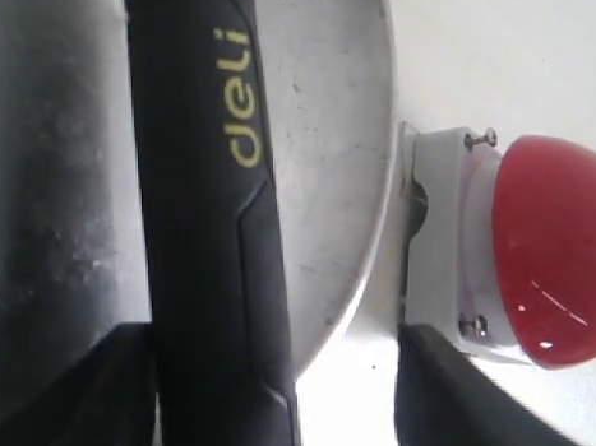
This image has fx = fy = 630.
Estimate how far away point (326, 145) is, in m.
0.20
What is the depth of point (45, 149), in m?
0.13
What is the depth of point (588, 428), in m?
0.41
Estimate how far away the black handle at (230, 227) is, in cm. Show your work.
Physical size ≈ 2.3 cm
Endpoints: (145, 235), (279, 223)
Size in the image = √((279 - 145)² + (235 - 223)²) = 135 px
Depth = focal length · physical size / size in the image = 630 · 2.3 / 135 = 10.7 cm
